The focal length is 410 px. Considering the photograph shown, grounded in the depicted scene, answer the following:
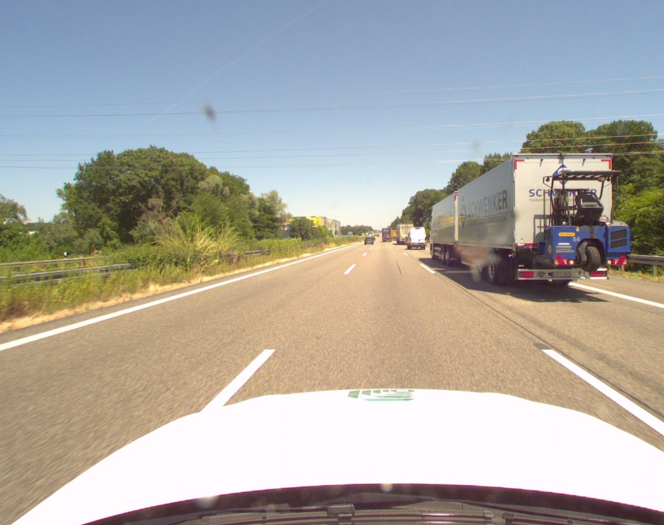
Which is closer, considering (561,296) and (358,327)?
(358,327)

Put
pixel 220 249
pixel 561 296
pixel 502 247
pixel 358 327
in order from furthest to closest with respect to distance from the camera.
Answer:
pixel 220 249 → pixel 502 247 → pixel 561 296 → pixel 358 327

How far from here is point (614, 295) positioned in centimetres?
964

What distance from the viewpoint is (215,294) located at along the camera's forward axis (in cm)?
1207

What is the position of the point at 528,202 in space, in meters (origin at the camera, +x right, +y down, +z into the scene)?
(4.55, -1.35, 9.00)

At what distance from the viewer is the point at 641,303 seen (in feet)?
27.6

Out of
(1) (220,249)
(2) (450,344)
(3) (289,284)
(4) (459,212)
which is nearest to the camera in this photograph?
(2) (450,344)

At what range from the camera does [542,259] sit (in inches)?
383

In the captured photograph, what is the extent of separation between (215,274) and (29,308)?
8.50 metres

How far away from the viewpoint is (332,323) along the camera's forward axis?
744 cm

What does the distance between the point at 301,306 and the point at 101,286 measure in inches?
213

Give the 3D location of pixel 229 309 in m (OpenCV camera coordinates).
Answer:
(-2.17, 0.98, 9.35)

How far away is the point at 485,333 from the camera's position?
633 cm

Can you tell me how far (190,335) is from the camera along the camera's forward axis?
6.93m

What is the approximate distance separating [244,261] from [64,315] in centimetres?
1229

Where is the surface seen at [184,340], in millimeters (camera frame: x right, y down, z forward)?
(-2203, 1154, 6666)

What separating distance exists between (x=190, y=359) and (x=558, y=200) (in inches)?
323

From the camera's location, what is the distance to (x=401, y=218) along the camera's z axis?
247ft

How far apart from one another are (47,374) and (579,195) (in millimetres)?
9568

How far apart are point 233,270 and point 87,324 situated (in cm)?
1178

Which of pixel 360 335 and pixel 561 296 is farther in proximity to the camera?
pixel 561 296

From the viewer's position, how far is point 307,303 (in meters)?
9.78

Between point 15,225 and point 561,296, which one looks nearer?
point 561,296
